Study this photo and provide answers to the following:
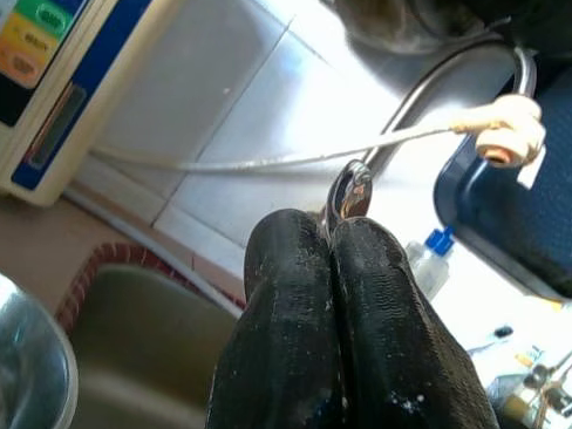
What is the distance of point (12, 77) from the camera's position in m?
0.33

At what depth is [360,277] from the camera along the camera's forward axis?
0.07 m

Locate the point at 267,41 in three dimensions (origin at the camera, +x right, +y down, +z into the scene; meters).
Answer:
(-0.020, -0.192, 0.524)

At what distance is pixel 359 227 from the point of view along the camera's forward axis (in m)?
0.09

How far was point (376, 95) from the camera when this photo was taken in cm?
57.1

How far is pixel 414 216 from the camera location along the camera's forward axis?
0.63 m

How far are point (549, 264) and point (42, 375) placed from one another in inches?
23.47

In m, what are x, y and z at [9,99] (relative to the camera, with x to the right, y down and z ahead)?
(-0.193, -0.081, 0.329)

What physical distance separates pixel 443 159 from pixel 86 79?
45.1 cm

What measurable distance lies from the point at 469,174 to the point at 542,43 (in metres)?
0.18

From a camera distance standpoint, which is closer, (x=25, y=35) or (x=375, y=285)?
(x=375, y=285)

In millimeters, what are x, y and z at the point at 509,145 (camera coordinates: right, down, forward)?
(191, -59, 399)

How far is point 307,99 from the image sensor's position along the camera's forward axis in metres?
0.55

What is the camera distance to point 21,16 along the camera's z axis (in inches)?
12.42

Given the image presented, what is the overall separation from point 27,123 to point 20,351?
0.18 meters

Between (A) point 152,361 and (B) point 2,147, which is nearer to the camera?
(B) point 2,147

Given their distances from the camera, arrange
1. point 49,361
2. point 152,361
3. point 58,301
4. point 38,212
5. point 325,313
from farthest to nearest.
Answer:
point 152,361
point 38,212
point 58,301
point 49,361
point 325,313

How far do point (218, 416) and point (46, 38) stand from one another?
34.1 cm

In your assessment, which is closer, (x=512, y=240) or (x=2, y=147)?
(x=2, y=147)

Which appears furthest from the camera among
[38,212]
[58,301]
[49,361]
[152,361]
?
[152,361]

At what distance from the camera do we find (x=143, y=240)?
1.574 ft

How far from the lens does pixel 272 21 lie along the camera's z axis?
52.0cm

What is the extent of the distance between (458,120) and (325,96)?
0.18 meters
